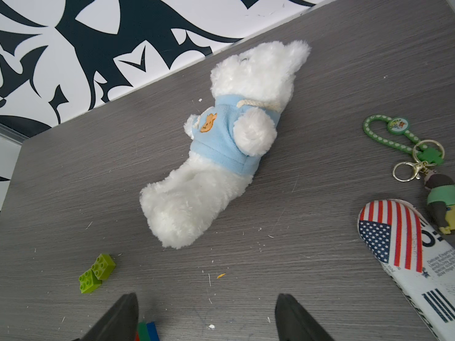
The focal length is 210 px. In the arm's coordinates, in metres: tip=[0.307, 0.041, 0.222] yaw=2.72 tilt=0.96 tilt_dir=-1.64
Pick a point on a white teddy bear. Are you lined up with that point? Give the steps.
White teddy bear: at (177, 220)
Where the gripper would land, going straight down: (282, 291)
Offset right in the image ~ -0.077 m
Offset up in the image ~ 0.063 m
Image right, in the arm's axes = (cos(yaw), sin(yaw)) = (cos(2.72), sin(2.72)) = (-0.912, 0.409)
Image up, in the arm's axes = (-sin(yaw), cos(yaw)) = (-0.409, -0.912)
Move = offset right * image right + offset up * image up = -0.077 * (-0.912, 0.409) + 0.063 * (-0.409, -0.912) = (0.044, -0.089) m
New position = tip + move = (0.307, 0.041) + (0.044, -0.089) = (0.351, -0.048) m
Distance to move = sqrt(0.044**2 + (-0.089)**2) = 0.099 m
Lined up (within 0.02 m)? 0.099 >= 0.02, so no
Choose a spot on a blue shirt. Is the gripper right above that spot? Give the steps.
Blue shirt: at (213, 145)
Where the gripper would land, going straight down: (282, 291)
Offset right in the image ~ -0.055 m
Offset up in the image ~ 0.166 m
Image right, in the arm's axes = (cos(yaw), sin(yaw)) = (cos(2.72), sin(2.72)) = (-0.912, 0.409)
Image up, in the arm's axes = (-sin(yaw), cos(yaw)) = (-0.409, -0.912)
Move = offset right * image right + offset up * image up = -0.055 * (-0.912, 0.409) + 0.166 * (-0.409, -0.912) = (-0.018, -0.174) m
New position = tip + move = (0.307, 0.041) + (-0.018, -0.174) = (0.289, -0.133) m
Distance to move = sqrt((-0.018)**2 + (-0.174)**2) = 0.175 m
Lined up (within 0.02 m)? 0.175 >= 0.02, so no
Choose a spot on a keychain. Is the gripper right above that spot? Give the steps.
Keychain: at (452, 204)
Where the gripper would land, going straight down: (282, 291)
Offset right in the image ~ 0.182 m
Offset up in the image ~ 0.081 m
Image right, in the arm's axes = (cos(yaw), sin(yaw)) = (cos(2.72), sin(2.72)) = (-0.912, 0.409)
Image up, in the arm's axes = (-sin(yaw), cos(yaw)) = (-0.409, -0.912)
Move = offset right * image right + offset up * image up = 0.182 * (-0.912, 0.409) + 0.081 * (-0.409, -0.912) = (-0.199, 0.001) m
New position = tip + move = (0.307, 0.041) + (-0.199, 0.001) = (0.108, 0.042) m
Distance to move = sqrt((-0.199)**2 + 0.001**2) = 0.199 m
Lined up (within 0.02 m)? 0.199 >= 0.02, so no
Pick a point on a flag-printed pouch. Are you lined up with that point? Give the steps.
Flag-printed pouch: at (435, 262)
Where the gripper would land, going straight down: (282, 291)
Offset right in the image ~ 0.148 m
Offset up in the image ~ 0.028 m
Image right, in the arm's axes = (cos(yaw), sin(yaw)) = (cos(2.72), sin(2.72)) = (-0.912, 0.409)
Image up, in the arm's axes = (-sin(yaw), cos(yaw)) = (-0.409, -0.912)
Move = offset right * image right + offset up * image up = 0.148 * (-0.912, 0.409) + 0.028 * (-0.409, -0.912) = (-0.146, 0.035) m
New position = tip + move = (0.307, 0.041) + (-0.146, 0.035) = (0.161, 0.076) m
Distance to move = sqrt((-0.146)**2 + 0.035**2) = 0.150 m
Lined up (within 0.02 m)? 0.150 >= 0.02, so no
